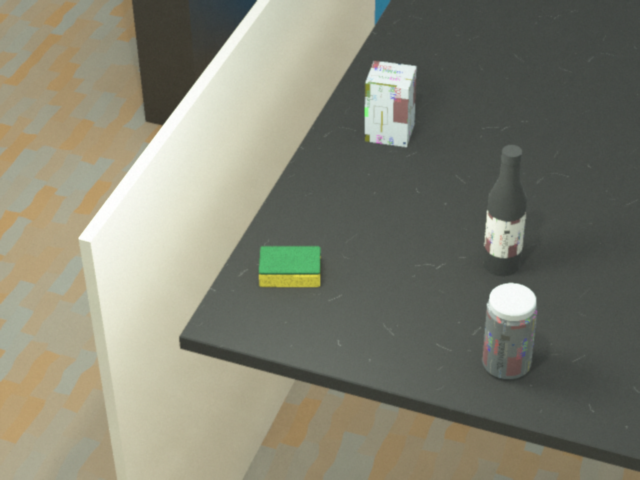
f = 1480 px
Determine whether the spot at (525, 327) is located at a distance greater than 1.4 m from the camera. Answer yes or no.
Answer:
Yes
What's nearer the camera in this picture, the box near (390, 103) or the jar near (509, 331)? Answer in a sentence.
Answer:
Between the box near (390, 103) and the jar near (509, 331), the one more in the foreground is the jar.
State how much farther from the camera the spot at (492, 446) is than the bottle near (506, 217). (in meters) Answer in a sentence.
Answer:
The depth gap between the bottle near (506, 217) and the farther spot at (492, 446) is 0.98 m.
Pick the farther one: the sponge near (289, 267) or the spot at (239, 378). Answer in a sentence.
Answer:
Measured from the camera, the farther of the sponge near (289, 267) and the spot at (239, 378) is the spot at (239, 378).
